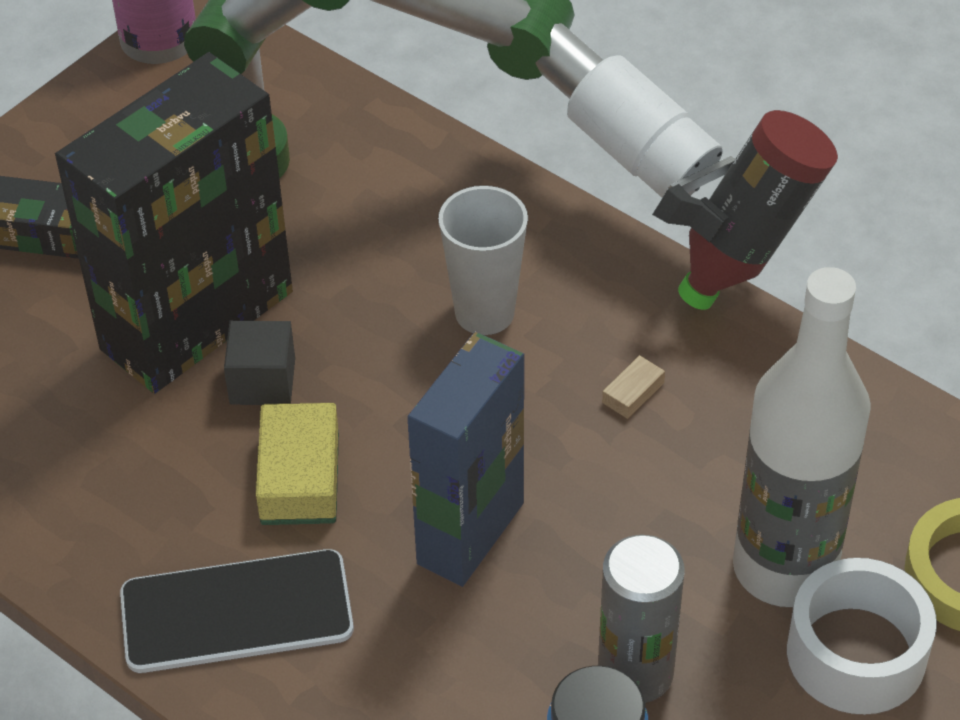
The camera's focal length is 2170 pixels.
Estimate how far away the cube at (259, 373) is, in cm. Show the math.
Real size ~ 6.4 cm
Endpoints: (259, 321), (259, 404)
Size in pixels = 404 - 321 = 83 px
Distance from the camera = focal length * real size / size in pixels = 2170 * 6.4 / 83 = 167.3 cm
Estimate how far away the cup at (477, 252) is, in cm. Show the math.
Real size ~ 11.8 cm
Endpoints: (467, 330), (487, 186)
Size in pixels = sqrt((487 - 467)**2 + (330 - 186)**2) = 145 px
Distance from the camera = focal length * real size / size in pixels = 2170 * 11.8 / 145 = 176.6 cm
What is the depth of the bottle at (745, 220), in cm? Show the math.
Real size ~ 17.5 cm
Endpoints: (689, 304), (811, 122)
Size in pixels = sqrt((811 - 689)**2 + (304 - 122)**2) = 219 px
Distance from the camera = focal length * real size / size in pixels = 2170 * 17.5 / 219 = 173.4 cm
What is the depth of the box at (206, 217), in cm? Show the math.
Real size ~ 16.1 cm
Endpoints: (76, 247), (281, 200)
Size in pixels = sqrt((281 - 76)**2 + (247 - 200)**2) = 210 px
Distance from the camera = focal length * real size / size in pixels = 2170 * 16.1 / 210 = 166.4 cm
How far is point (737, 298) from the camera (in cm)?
173.8
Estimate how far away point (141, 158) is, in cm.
154.0
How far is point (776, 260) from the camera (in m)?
2.97
